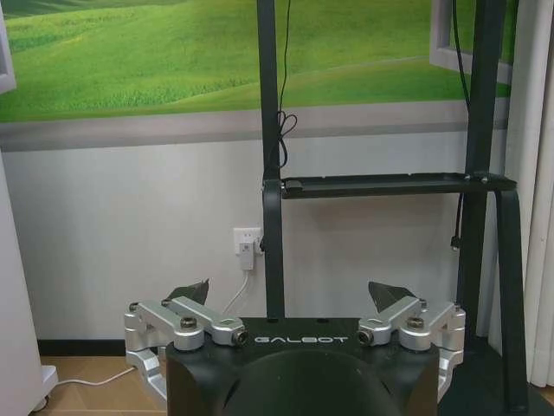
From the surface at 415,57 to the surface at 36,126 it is 110.5 centimeters.
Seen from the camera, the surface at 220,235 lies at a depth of 104.1 centimeters.
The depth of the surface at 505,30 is 86.8 centimeters.
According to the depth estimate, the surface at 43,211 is 105.7 centimeters from the camera.
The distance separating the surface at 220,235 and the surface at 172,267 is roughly 19.0 centimeters.
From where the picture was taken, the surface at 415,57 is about 90.7 centimeters away.
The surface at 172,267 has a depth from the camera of 107.2 centimeters.
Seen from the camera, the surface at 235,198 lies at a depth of 101.5 centimeters.
